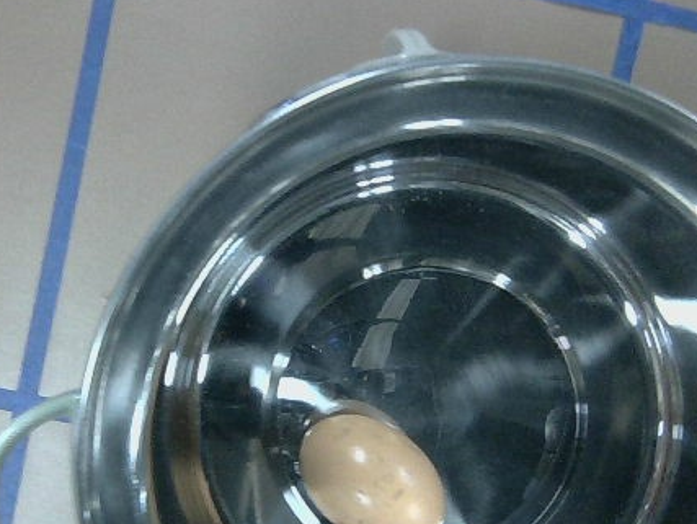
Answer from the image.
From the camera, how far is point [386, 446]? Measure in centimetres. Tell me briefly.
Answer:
29.8 cm.
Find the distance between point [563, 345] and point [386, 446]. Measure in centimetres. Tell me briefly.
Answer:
Close to 8.4 cm.
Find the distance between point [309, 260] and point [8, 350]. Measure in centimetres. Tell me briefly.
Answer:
Estimated: 14.5 cm.
